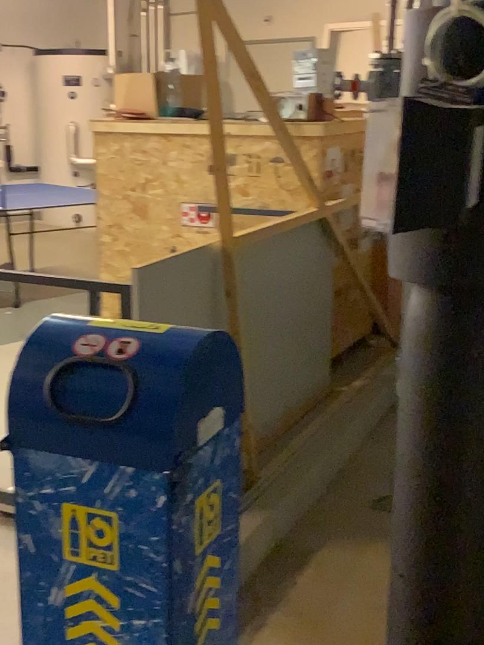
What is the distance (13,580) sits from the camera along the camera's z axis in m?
2.87

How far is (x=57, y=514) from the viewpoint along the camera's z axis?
1869mm

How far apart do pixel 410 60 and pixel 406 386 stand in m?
0.46

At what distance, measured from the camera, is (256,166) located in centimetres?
447

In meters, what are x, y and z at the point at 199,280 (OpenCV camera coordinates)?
(-0.16, -0.16, 3.55)

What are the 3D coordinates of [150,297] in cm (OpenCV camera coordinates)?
(-33, -9, 336)

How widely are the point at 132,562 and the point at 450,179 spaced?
1073 mm

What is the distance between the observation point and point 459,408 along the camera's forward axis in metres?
1.30

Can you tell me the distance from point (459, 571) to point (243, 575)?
5.84 feet

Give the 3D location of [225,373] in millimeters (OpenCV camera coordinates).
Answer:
(-35, 108, 1990)

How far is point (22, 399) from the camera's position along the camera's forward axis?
72.7 inches

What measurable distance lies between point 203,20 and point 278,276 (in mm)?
1244

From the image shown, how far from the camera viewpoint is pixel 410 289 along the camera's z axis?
50.5 inches

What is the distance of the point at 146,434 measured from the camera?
1761 mm

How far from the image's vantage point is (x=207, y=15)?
336 cm

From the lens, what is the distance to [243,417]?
421cm
